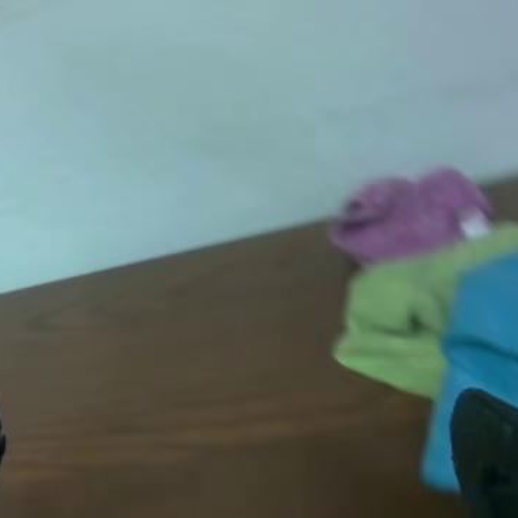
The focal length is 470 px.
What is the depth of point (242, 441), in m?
0.362
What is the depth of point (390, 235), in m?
0.484
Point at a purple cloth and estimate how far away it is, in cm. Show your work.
Location: (397, 223)
Edge pixels: (330, 235), (483, 197)
Span in pixels = sqrt((483 - 330)**2 + (235 - 197)**2) = 158 px
True span ~ 17.6 cm
Depth = focal length * true span / span in pixels = 470 * 17.6 / 158 = 52.4 cm
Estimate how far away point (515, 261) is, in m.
0.381
